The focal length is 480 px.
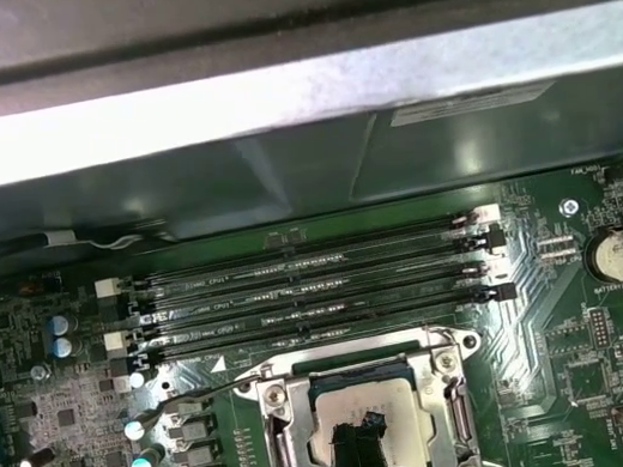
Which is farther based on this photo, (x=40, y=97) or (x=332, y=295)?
(x=332, y=295)

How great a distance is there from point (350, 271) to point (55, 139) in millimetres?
154

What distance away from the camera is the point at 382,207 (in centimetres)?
19.8

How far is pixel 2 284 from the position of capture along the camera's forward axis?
200 millimetres

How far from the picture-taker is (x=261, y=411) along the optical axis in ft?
0.620

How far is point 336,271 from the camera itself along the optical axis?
19.5 centimetres

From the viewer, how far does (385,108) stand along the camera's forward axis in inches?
1.96

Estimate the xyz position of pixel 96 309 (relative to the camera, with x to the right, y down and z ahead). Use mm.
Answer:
(-90, 32, 199)

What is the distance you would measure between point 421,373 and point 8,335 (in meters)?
0.172

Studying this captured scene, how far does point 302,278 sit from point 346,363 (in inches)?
1.54

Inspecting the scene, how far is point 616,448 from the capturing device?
0.615 ft

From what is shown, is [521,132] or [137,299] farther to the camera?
[137,299]

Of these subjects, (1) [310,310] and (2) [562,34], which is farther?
(1) [310,310]

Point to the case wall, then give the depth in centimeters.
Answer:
[303, 98], 4.9 centimeters

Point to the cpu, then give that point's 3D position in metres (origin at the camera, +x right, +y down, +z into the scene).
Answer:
(358, 412), at (0.019, 0.071, 0.184)

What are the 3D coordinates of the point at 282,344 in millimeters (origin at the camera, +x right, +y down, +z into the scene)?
(-12, 46, 195)

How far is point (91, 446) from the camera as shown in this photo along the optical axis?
0.194m

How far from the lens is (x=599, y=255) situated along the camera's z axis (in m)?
0.189

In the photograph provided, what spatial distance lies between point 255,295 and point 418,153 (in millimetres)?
97
